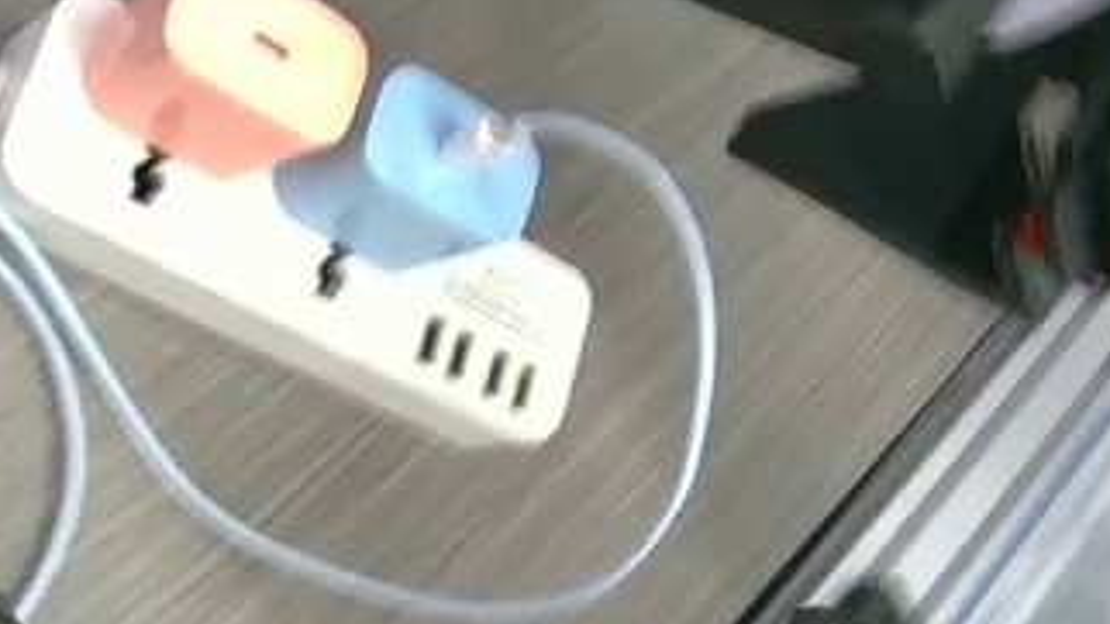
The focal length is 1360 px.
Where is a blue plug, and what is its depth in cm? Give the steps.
Position in the image: (432, 177)
Opposite edges: (349, 135), (508, 238)
Size in pixels = √((508 - 349)² + (238 - 135)²) = 189 px
Physical size ≈ 4.1 cm
Distance from the camera = focal length · physical size / size in pixels = 1360 · 4.1 / 189 = 29.5 cm
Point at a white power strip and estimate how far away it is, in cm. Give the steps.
Position in the image: (463, 343)
Opposite edges: (8, 82), (565, 408)
Size in pixels = √((565 - 8)² + (408 - 82)²) = 645 px
Physical size ≈ 16.0 cm
Distance from the camera = focal length · physical size / size in pixels = 1360 · 16.0 / 645 = 33.7 cm
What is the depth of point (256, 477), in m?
0.34
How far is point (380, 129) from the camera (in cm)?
27.8
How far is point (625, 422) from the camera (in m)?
0.42
